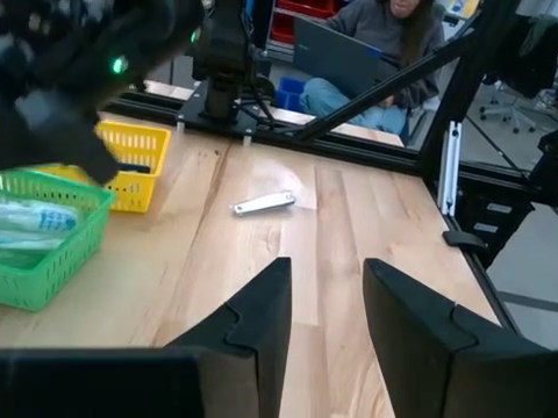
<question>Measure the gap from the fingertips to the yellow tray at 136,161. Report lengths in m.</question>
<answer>0.429m</answer>
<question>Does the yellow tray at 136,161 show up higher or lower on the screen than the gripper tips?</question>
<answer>Higher</answer>
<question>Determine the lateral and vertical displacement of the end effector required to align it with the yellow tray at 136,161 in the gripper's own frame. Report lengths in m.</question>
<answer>Left 0.212m / down 0.047m</answer>
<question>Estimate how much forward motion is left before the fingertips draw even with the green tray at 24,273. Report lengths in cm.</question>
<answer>12.5cm</answer>
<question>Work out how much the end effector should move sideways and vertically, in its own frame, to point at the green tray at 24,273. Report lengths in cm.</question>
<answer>Left 19.3cm / down 6.9cm</answer>
